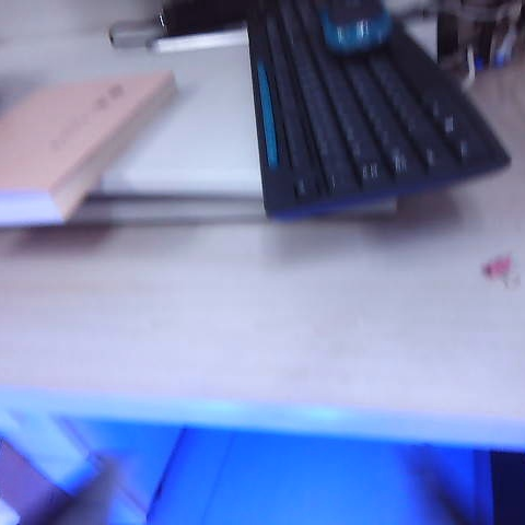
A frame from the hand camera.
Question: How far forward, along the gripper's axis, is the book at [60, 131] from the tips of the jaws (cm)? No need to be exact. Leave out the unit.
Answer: 35

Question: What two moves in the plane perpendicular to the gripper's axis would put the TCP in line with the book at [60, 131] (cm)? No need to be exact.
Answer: left: 21 and down: 5

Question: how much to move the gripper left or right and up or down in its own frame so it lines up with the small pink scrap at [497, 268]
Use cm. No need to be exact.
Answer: right: 12 and down: 9

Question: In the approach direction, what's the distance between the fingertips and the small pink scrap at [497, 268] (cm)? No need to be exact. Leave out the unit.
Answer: 21

